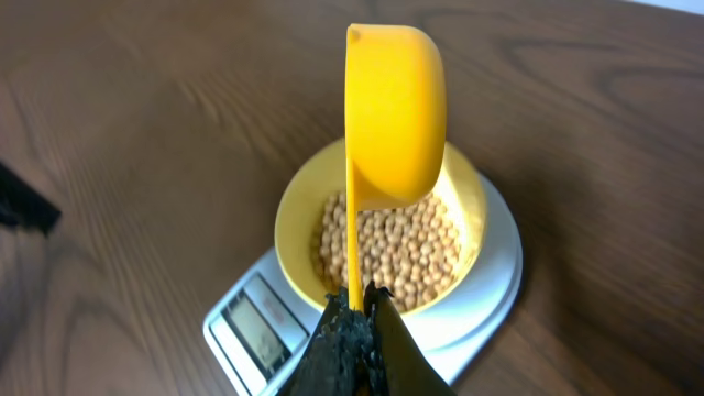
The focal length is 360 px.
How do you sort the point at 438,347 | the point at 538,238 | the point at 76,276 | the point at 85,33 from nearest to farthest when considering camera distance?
the point at 438,347
the point at 538,238
the point at 76,276
the point at 85,33

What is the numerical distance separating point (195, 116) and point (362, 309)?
40.7cm

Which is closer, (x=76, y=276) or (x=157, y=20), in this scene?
(x=76, y=276)

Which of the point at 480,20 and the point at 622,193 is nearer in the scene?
the point at 622,193

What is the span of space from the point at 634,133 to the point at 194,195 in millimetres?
387

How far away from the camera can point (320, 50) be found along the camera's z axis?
0.429 m

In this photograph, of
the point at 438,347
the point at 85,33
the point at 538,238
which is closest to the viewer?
the point at 438,347

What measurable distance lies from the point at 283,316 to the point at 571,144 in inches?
10.04

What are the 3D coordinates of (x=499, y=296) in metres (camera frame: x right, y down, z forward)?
(0.086, 0.057, 0.202)

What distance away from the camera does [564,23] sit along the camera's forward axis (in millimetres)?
347

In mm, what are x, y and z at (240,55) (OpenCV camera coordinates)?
(-143, -186, 469)

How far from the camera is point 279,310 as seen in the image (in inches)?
9.73

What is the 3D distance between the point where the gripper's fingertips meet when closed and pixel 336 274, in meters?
0.123

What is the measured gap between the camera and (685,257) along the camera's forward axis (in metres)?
0.220

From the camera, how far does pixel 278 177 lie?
1.118 ft

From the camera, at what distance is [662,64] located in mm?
295

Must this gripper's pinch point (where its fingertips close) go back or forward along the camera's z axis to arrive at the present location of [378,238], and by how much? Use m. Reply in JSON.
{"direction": "forward", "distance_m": 0.129}

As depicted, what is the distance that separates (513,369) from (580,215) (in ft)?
0.383

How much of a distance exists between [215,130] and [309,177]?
221 mm

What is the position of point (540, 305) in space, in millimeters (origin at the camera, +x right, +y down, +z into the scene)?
(123, 70, 227)

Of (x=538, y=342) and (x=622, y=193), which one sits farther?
(x=622, y=193)

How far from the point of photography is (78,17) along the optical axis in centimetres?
69.2

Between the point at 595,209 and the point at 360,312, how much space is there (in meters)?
0.238

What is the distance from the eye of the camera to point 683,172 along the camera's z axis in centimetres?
24.6

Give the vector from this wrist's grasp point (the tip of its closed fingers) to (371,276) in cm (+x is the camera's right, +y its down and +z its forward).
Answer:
(1.4, 1.3, 11.8)

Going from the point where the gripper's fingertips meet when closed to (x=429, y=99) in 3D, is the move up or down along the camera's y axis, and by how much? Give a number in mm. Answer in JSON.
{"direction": "up", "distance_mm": 63}

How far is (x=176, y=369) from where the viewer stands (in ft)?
0.882
